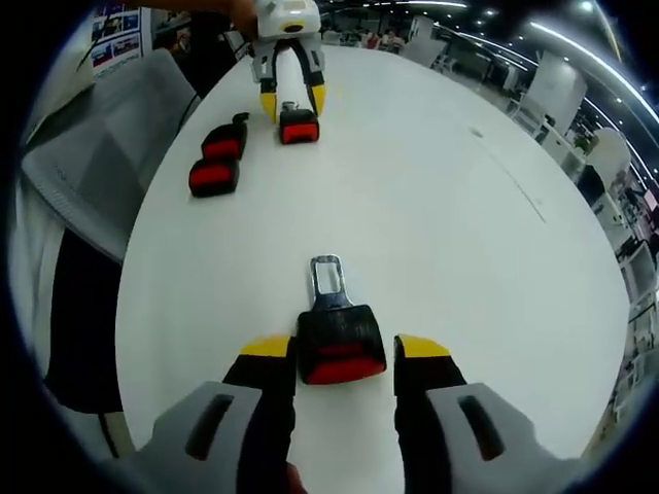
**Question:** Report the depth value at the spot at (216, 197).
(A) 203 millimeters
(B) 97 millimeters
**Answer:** (A) 203 millimeters

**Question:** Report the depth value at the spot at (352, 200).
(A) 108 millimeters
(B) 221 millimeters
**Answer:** (B) 221 millimeters

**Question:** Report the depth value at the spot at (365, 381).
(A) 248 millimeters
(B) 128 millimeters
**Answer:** (B) 128 millimeters

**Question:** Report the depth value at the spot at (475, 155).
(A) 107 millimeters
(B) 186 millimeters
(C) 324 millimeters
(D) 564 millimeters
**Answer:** (C) 324 millimeters

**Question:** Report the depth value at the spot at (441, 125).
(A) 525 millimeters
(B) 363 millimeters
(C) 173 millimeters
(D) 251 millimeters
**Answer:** (B) 363 millimeters

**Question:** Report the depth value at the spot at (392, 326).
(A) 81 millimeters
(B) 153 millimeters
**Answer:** (B) 153 millimeters

